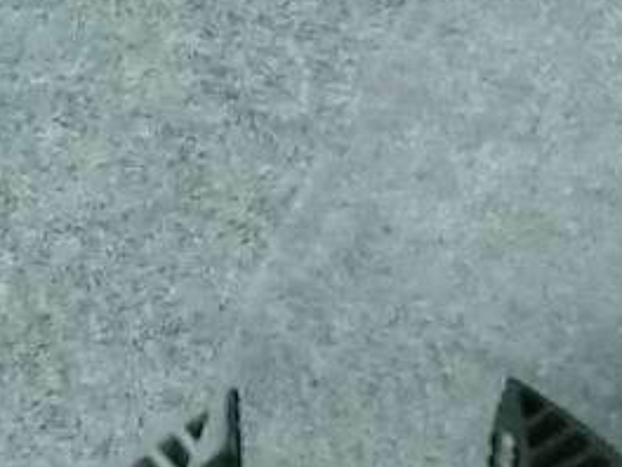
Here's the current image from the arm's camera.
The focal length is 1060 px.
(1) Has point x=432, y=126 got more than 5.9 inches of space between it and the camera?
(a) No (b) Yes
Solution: (b) Yes
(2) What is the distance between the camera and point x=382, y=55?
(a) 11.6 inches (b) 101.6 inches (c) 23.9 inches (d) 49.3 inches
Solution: (a) 11.6 inches
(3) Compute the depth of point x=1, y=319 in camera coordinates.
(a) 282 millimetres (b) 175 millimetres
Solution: (a) 282 millimetres
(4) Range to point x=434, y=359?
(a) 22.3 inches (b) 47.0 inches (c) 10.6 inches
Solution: (c) 10.6 inches
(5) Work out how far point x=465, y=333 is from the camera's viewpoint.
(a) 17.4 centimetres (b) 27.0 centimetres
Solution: (b) 27.0 centimetres
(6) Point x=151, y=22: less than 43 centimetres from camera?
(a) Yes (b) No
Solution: (a) Yes
